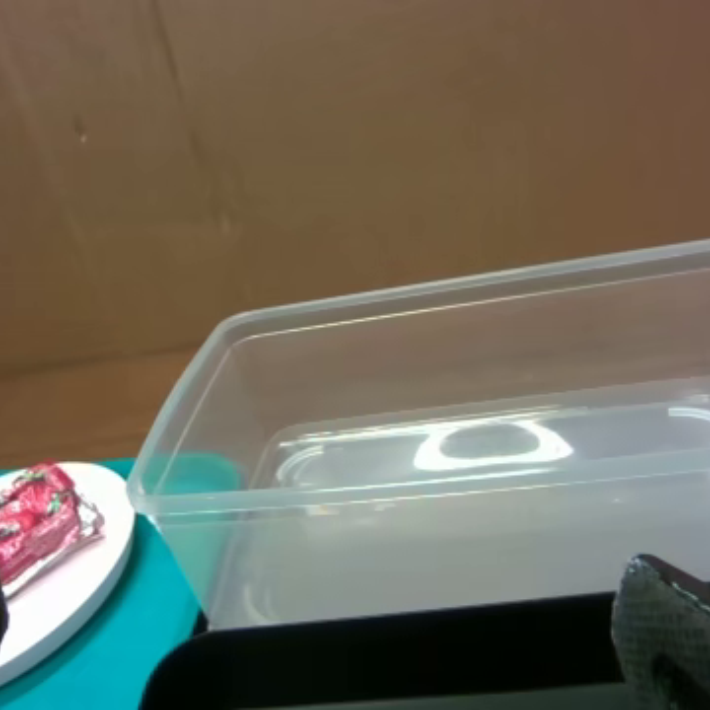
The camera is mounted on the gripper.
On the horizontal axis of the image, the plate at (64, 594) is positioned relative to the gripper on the left.
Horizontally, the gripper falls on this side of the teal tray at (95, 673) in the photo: right
